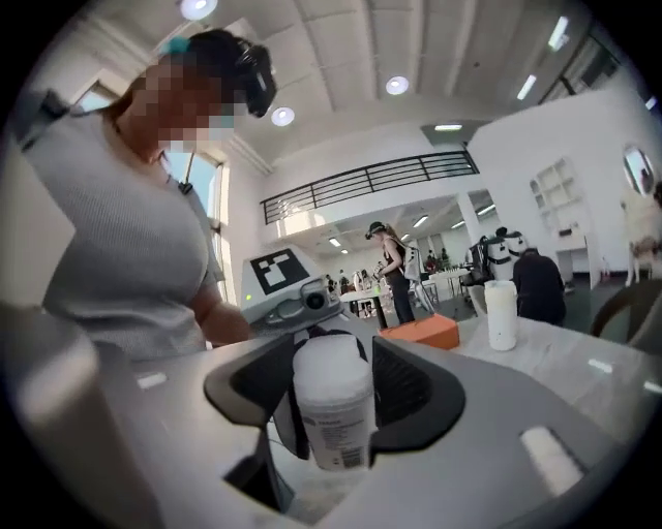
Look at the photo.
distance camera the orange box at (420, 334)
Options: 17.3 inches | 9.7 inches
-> 17.3 inches
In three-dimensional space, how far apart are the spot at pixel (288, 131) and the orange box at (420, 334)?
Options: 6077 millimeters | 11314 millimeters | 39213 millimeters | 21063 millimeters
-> 6077 millimeters
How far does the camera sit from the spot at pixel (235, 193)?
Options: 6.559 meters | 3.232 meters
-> 3.232 meters
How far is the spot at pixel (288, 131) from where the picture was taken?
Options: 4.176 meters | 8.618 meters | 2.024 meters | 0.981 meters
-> 4.176 meters
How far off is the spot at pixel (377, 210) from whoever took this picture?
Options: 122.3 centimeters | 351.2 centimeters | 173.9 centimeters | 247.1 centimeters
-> 351.2 centimeters
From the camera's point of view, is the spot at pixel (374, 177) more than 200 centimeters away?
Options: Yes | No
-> Yes
